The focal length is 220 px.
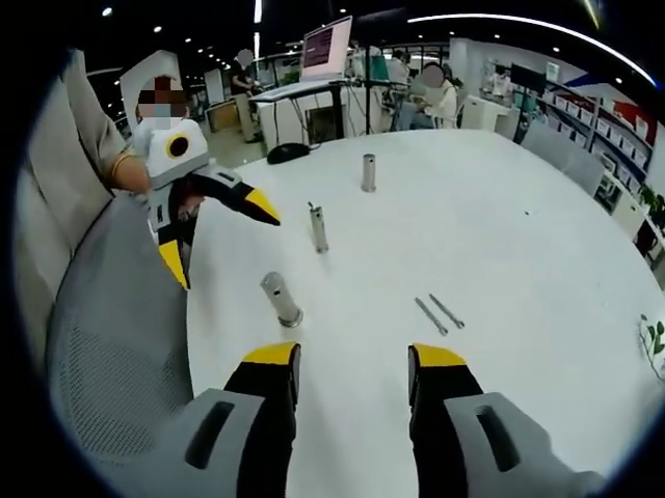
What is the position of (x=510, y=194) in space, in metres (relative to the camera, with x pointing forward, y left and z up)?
(0.370, -0.361, 0.125)

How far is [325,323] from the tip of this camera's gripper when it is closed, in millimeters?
90

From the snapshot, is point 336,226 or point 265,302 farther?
point 336,226

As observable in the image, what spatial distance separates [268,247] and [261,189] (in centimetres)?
17.9

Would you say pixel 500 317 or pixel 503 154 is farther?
pixel 503 154

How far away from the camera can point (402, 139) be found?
0.575 metres

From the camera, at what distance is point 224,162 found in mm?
2668

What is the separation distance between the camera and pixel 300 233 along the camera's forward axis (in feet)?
1.003

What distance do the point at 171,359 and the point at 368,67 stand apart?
6.884 feet

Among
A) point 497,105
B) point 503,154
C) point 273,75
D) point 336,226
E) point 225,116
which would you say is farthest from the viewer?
point 225,116

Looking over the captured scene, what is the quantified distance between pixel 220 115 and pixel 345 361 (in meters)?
5.661

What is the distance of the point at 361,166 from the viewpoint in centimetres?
44.7

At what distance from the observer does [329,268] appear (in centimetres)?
26.1

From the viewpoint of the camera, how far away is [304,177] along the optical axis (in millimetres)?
422

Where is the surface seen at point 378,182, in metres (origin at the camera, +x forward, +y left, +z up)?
(0.395, -0.062, 0.130)

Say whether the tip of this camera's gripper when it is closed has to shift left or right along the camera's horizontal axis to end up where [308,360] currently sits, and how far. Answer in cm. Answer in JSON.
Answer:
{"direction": "left", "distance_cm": 3.9}

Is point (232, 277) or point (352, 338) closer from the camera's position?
point (352, 338)

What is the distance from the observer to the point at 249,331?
0.674 ft

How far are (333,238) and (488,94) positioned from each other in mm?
5059

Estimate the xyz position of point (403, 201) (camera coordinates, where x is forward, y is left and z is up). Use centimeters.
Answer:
(34.8, -9.6, 8.2)

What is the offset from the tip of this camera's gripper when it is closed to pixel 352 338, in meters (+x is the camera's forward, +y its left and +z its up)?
(0.073, -0.003, -0.022)

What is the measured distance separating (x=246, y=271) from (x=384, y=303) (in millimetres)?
175

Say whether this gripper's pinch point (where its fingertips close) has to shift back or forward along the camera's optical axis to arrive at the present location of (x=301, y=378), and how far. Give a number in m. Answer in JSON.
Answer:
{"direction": "forward", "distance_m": 0.047}

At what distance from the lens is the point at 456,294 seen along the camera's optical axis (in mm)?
224

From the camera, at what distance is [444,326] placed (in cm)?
20.0

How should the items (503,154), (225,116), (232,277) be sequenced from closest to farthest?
(232,277)
(503,154)
(225,116)

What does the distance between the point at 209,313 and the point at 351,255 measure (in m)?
0.191
